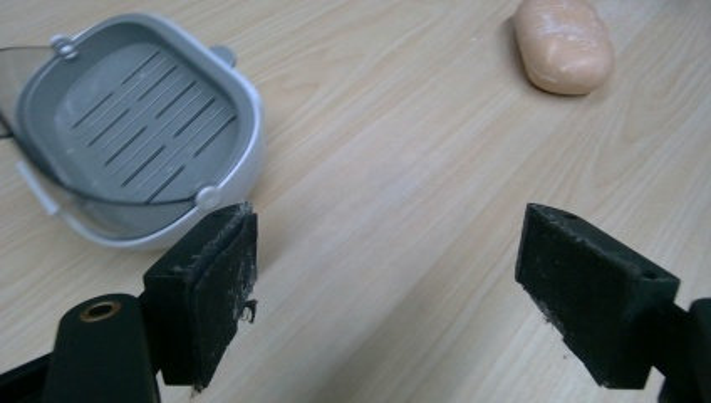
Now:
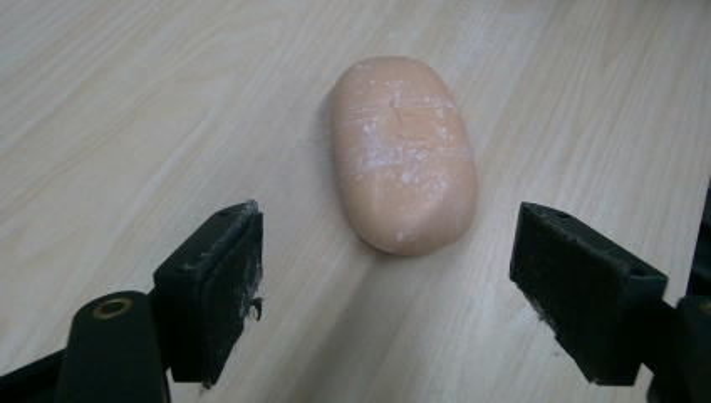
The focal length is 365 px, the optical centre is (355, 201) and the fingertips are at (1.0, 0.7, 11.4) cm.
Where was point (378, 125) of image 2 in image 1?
[553, 15]
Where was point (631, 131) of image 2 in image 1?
out of view
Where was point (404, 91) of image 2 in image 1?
[570, 3]
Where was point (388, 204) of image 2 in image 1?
[559, 49]
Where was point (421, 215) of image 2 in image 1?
[580, 57]
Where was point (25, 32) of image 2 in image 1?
out of view
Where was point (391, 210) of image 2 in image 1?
[561, 52]
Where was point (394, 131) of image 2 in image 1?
[563, 19]
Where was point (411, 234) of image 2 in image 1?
[572, 67]
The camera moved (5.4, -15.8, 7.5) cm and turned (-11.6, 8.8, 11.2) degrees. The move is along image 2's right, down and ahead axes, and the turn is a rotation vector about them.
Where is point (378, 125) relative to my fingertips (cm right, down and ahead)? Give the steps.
Match in image 1: (553, 15)
Lens distortion: small
With the camera's turn undone = (553, 15) rotated by (11.6, -8.8, -11.2) degrees = (459, -108)
Parallax in y = -108 - 125 = -233 px
Pixels from centre = -108 - 201 = -309 px
Depth = (focal length * move down - pixels from centre * move ahead) / parallax = (365 * (-15.8) - (-309) * 7.5) / (-233) = (-5767 - (-2317.5)) / (-233) = -3449.5 / (-233) = 14.8 cm
Right of the camera = (x - centre x) * depth / focal length = (378 - 355) * 14.8 / 365 = 0.9 cm
Down from the camera = (y - centre y) * depth / focal length = (125 - 201) * 14.8 / 365 = -3.1 cm
From the fingertips = (right, down, depth) - fingertips = (0.9, -3.1, 14.8) - (1.0, 0.7, 11.4) = (-0.1, -3.8, 3.4) cm
Between the fingers? no
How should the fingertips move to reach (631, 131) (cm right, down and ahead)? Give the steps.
Match in image 1: out of view, so can't triangulate
Estimated depth: about 18.8 cm
Right of the camera: about 14.4 cm
Down from the camera: about -3.6 cm
From the fingertips = (right, down, depth) - fingertips = (14.4, -3.6, 18.8) - (1.0, 0.7, 11.4) = (13.4, -4.3, 7.4) cm
Between the fingers? no
